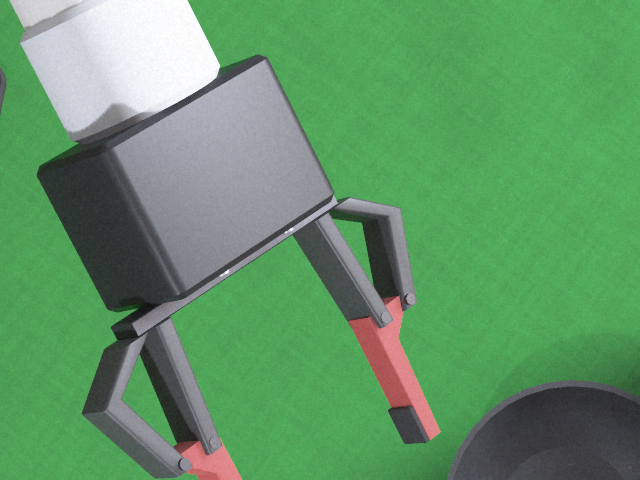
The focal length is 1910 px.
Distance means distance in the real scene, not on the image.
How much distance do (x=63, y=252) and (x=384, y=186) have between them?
166 mm

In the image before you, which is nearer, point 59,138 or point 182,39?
point 182,39

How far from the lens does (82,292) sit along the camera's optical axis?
0.963 metres

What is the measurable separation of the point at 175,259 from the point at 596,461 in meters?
0.347

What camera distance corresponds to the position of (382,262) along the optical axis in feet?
2.494

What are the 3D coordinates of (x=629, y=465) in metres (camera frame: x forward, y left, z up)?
(0.941, -0.152, -0.111)

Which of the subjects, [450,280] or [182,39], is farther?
[450,280]

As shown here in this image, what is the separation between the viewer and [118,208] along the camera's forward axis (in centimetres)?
67.1

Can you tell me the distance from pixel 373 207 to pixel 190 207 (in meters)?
0.098

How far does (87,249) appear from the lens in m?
0.700

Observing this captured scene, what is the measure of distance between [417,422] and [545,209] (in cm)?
24.9

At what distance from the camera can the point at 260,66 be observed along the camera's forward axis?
70.5 centimetres

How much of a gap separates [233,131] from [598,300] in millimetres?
328

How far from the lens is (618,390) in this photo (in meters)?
0.915

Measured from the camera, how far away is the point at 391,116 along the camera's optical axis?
0.980 m

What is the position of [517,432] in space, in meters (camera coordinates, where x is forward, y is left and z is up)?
(0.937, -0.097, -0.094)

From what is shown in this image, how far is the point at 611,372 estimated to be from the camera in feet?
3.141

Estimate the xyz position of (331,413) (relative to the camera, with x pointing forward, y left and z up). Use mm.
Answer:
(953, -6, -87)

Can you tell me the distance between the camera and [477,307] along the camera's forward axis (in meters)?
0.963

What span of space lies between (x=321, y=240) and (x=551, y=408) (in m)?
0.240

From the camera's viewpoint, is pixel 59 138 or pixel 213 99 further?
pixel 59 138
